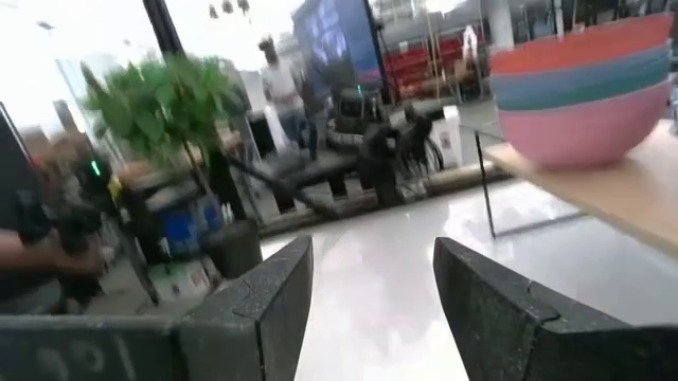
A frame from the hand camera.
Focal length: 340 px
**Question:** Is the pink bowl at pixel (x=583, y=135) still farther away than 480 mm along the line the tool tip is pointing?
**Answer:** no

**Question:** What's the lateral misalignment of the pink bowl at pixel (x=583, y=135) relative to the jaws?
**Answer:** right by 23.3 cm

